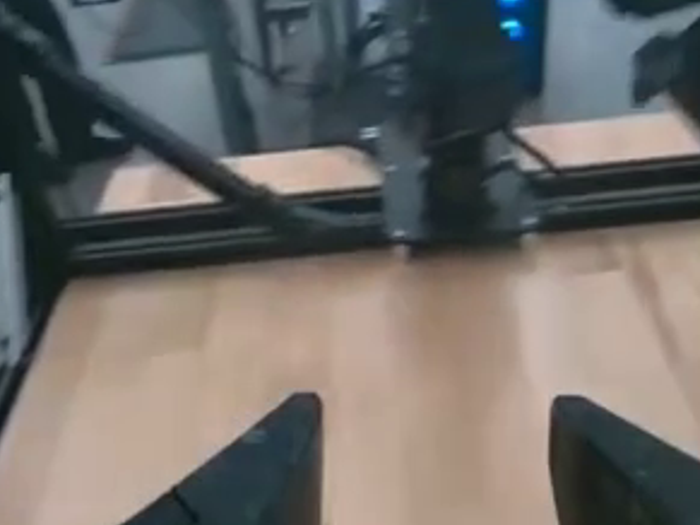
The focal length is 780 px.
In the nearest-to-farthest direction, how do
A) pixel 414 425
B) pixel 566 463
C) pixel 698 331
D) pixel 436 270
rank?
1. pixel 566 463
2. pixel 414 425
3. pixel 698 331
4. pixel 436 270

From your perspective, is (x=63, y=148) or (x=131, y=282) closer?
(x=63, y=148)

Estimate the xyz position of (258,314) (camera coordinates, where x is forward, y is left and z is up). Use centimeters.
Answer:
(62.7, 7.3, -4.2)

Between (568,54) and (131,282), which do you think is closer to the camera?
(131,282)

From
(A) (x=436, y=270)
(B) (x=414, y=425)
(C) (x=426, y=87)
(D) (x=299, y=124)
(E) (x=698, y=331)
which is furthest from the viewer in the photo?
(D) (x=299, y=124)

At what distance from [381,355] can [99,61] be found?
3224 mm

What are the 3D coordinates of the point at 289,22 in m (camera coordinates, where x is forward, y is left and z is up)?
(3.196, 0.240, 0.952)

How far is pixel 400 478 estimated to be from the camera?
47.9 centimetres

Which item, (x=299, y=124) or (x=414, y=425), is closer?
(x=414, y=425)

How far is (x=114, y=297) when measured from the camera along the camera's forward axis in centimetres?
66.7

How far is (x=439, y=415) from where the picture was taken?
20.45 inches

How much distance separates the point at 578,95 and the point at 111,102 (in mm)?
2459

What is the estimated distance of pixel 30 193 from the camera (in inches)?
25.35

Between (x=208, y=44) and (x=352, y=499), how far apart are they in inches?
68.43

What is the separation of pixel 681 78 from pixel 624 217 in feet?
1.108

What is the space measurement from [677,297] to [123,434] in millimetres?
421

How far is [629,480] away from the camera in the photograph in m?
0.078

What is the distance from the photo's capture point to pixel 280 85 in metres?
2.565

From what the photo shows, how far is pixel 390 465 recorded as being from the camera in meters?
0.489

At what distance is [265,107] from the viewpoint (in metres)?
2.458

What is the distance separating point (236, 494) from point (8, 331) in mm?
599

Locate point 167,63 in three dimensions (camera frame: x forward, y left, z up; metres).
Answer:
(3.306, 0.759, 0.819)

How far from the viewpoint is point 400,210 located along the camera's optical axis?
674 millimetres
